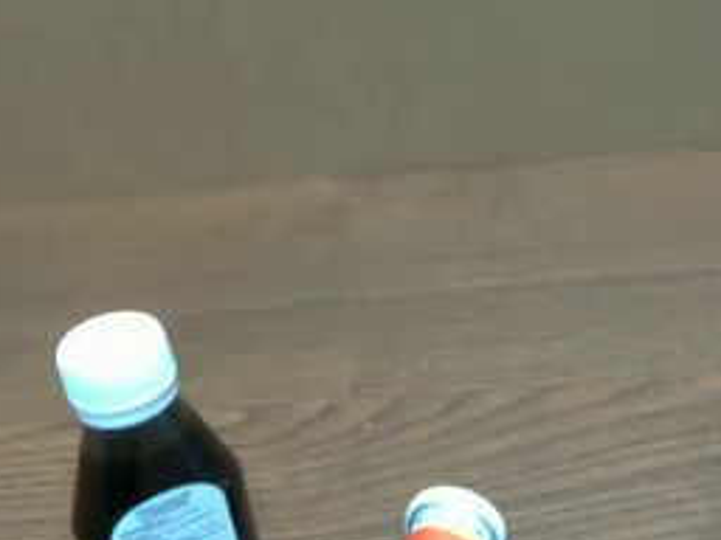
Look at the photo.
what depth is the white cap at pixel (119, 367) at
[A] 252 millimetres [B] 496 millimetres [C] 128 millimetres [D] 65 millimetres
A
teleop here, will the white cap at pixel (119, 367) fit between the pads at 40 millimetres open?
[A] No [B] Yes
B
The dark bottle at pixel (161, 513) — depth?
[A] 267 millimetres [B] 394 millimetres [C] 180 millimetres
A
